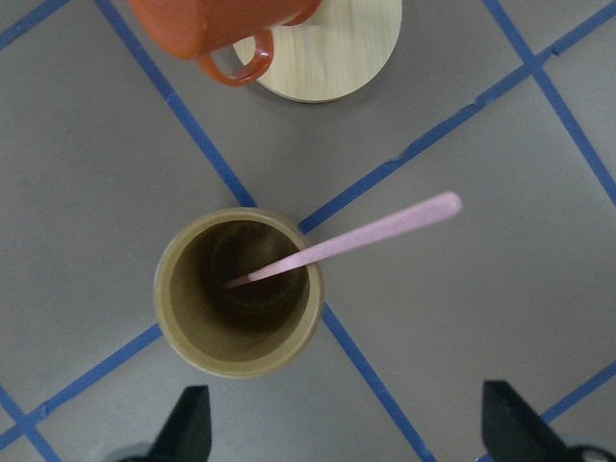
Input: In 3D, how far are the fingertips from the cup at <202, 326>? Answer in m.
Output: 0.117 metres
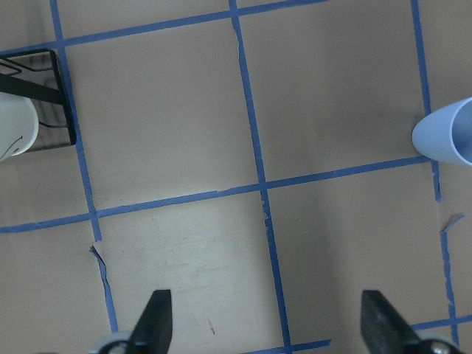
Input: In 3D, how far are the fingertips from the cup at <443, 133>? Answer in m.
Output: 0.333 metres
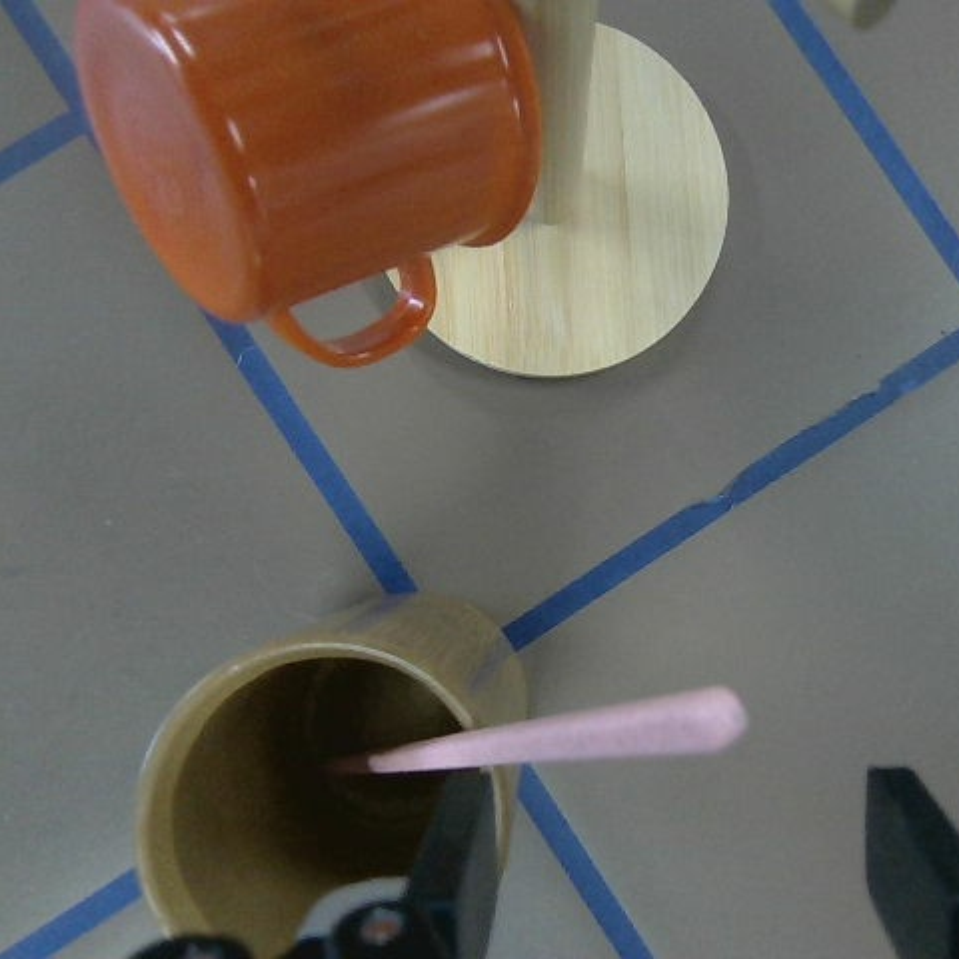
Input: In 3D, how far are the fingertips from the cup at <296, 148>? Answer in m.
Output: 0.137 metres
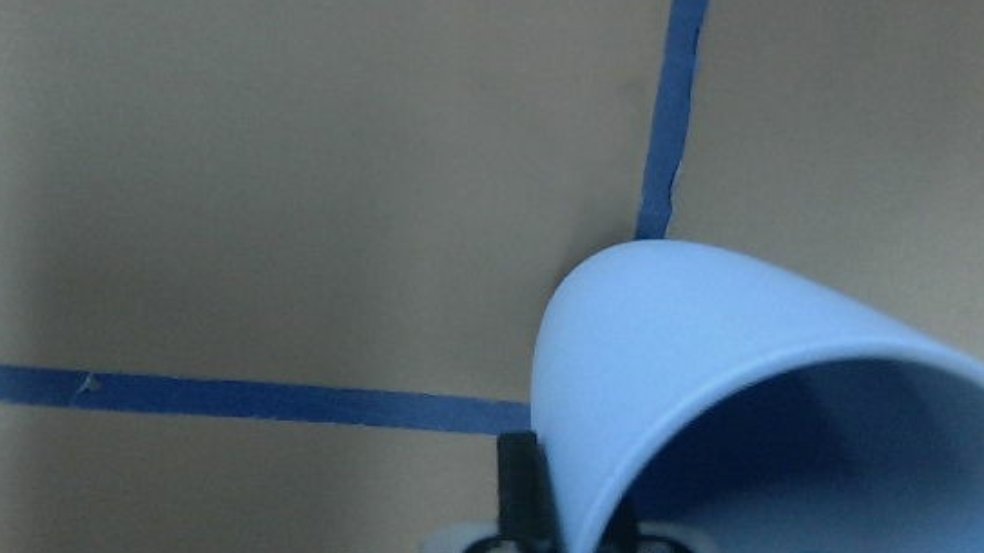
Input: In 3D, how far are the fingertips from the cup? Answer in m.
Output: 0.068 metres
